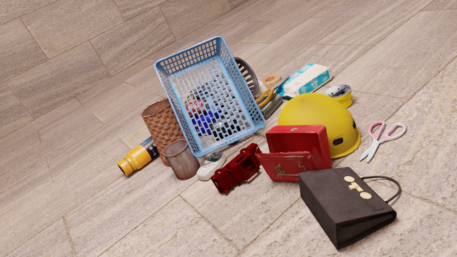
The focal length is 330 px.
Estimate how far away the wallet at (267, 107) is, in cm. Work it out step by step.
Opposite edges: (260, 110), (280, 95)
True size across the line of sight ≈ 9.5 cm
Size in pixels = √((280 − 260)² + (110 − 95)²) = 25 px
Depth = focal length × true size / size in pixels = 330 × 9.5 / 25 = 125.4 cm
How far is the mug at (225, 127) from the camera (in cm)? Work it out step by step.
Opposite edges: (209, 111), (221, 139)
True size across the line of sight ≈ 10.8 cm
Size in pixels = √((221 − 209)² + (139 − 111)²) = 30 px
Depth = focal length × true size / size in pixels = 330 × 10.8 / 30 = 118.8 cm
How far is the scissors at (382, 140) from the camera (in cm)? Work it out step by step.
Opposite edges: (359, 160), (404, 124)
True size across the line of sight ≈ 15.0 cm
Size in pixels = √((404 − 359)² + (160 − 124)²) = 58 px
Depth = focal length × true size / size in pixels = 330 × 15.0 / 58 = 85.3 cm
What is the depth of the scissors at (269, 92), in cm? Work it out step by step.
Opposite edges: (254, 97), (289, 76)
True size across the line of sight ≈ 15.0 cm
Size in pixels = √((289 − 254)² + (97 − 76)²) = 41 px
Depth = focal length × true size / size in pixels = 330 × 15.0 / 41 = 120.7 cm
